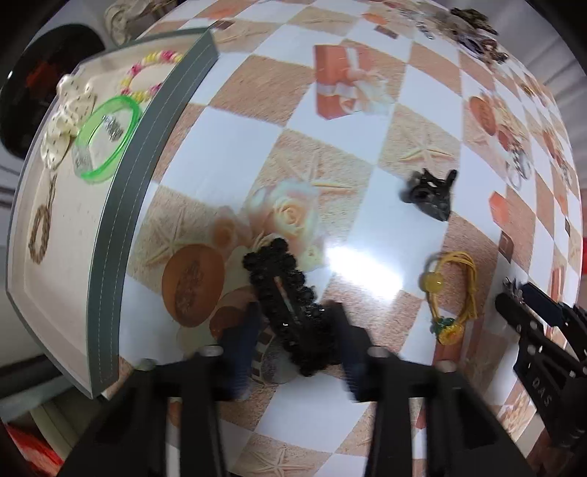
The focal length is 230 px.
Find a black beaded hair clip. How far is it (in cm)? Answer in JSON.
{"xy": [300, 321], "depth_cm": 11.8}
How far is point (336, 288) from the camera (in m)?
0.128
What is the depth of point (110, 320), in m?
0.112
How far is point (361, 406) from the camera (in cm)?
12.4
